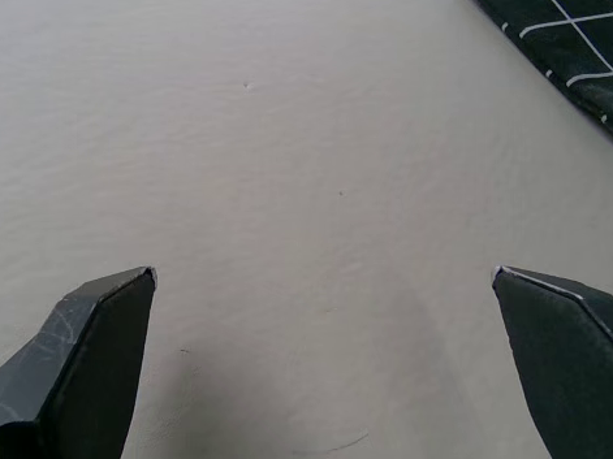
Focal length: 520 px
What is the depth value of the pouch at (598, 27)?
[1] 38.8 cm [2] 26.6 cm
2
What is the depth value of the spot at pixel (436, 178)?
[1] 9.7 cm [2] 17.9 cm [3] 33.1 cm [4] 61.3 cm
2
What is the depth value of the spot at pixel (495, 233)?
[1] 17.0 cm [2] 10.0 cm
1
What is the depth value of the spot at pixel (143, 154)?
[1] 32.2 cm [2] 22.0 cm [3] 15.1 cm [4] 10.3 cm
3
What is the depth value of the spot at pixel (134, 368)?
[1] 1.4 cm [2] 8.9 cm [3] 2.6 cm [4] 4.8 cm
2
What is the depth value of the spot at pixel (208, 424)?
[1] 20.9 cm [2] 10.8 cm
2
